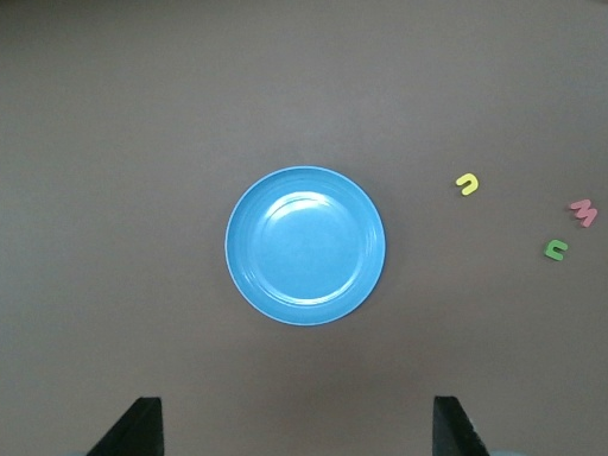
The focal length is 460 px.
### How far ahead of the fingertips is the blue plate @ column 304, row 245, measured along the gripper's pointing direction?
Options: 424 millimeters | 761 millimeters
424 millimeters

